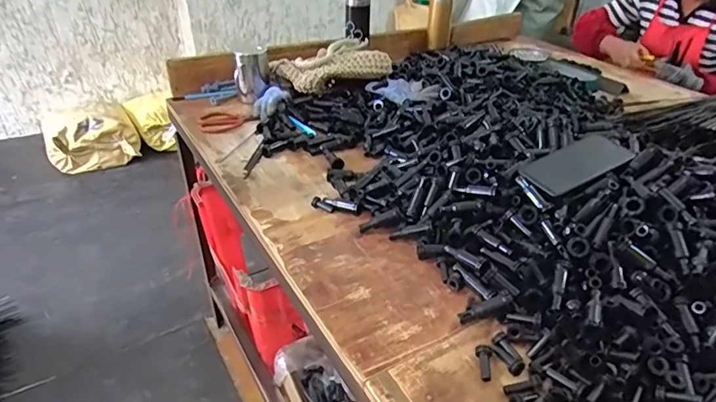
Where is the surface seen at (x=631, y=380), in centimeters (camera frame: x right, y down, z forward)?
(27.5, 18.0, 48.8)

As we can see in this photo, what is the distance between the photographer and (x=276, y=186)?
0.823m

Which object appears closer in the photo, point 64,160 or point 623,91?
point 623,91

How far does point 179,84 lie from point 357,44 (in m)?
0.430

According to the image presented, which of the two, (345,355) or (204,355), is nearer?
(345,355)

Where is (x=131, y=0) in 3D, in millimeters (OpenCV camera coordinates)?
(-1067, -947, 2287)

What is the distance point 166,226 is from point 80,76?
1.146 metres

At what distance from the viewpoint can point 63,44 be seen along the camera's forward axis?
2.315 m

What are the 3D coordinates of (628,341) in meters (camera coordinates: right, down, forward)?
(0.279, 0.145, 0.501)

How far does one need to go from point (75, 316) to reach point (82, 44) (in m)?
1.572

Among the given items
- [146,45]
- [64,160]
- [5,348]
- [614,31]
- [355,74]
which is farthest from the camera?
[146,45]

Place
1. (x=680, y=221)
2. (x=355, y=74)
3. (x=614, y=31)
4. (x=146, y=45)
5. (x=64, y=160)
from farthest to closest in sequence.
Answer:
1. (x=146, y=45)
2. (x=64, y=160)
3. (x=614, y=31)
4. (x=355, y=74)
5. (x=680, y=221)

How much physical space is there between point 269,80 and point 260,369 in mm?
705

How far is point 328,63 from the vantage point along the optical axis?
3.420 feet

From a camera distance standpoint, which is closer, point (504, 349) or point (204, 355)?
point (504, 349)

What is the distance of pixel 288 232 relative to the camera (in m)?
0.719

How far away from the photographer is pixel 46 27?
2177 millimetres

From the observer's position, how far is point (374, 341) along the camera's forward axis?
0.552 metres

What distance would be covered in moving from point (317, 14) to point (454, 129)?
2.006 meters

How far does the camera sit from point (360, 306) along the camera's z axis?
0.600m

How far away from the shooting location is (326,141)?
0.927 meters

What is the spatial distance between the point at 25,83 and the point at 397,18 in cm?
192.5

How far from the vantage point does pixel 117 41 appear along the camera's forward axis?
2.443 meters
